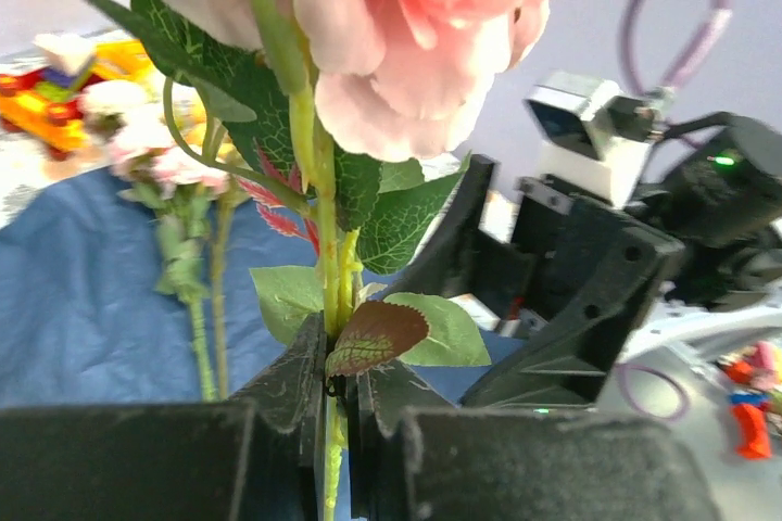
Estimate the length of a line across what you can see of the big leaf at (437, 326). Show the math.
Real size ≈ 2.0 cm
Opposite edges: (437, 296), (437, 365)
Apparent size = 365 - 296 = 69 px
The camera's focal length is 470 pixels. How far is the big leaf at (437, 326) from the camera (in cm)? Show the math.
Depth = focal length · real size / apparent size = 470 · 2.0 / 69 = 13.6 cm
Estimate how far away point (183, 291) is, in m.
0.47
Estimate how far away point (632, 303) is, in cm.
22.4
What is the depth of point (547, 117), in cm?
24.6
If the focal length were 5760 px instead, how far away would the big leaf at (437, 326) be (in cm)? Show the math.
Depth = focal length · real size / apparent size = 5760 · 2.0 / 69 = 167.0 cm
